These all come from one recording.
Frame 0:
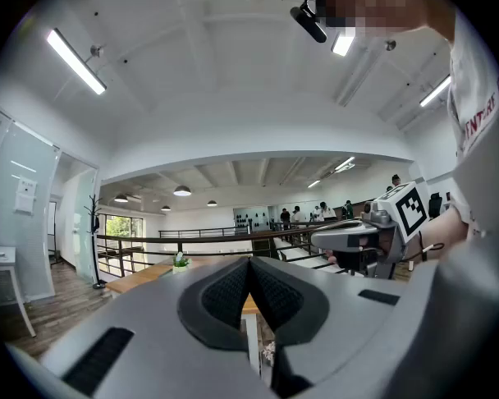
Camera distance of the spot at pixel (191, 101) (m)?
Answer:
About 1.96 m.
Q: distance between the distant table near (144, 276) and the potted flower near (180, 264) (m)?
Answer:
Estimated: 0.32 m.
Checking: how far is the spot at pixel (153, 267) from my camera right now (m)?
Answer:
I'd say 0.92 m.
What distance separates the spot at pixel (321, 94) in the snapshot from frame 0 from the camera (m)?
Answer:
Depth: 2.02 m.
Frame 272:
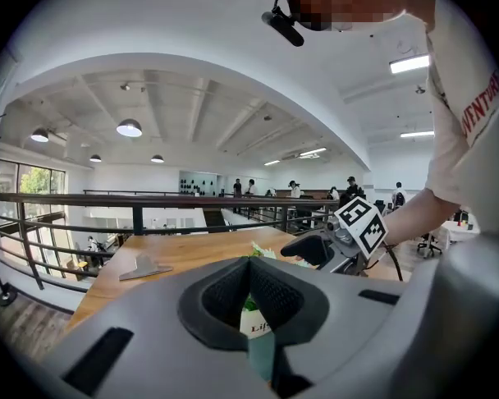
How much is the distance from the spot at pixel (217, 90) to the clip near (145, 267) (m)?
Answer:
Estimated: 3.85 m.
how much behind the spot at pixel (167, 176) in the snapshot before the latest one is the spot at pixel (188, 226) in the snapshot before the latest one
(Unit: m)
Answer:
Roughly 1.85 m farther from the camera.
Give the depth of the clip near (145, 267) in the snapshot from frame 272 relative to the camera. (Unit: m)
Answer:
Roughly 0.30 m.
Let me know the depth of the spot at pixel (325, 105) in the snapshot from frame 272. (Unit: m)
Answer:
1.62 m, roughly.
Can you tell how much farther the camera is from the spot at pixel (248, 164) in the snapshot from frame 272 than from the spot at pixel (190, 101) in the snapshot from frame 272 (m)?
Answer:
Around 2.89 m deeper.
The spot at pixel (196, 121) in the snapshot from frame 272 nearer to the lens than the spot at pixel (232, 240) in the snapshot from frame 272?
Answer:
no
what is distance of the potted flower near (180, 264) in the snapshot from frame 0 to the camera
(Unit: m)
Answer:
0.81 m from the camera.
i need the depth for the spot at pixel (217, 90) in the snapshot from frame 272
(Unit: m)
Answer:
Its depth is about 2.56 m.
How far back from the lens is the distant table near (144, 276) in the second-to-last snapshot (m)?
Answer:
Roughly 0.69 m.
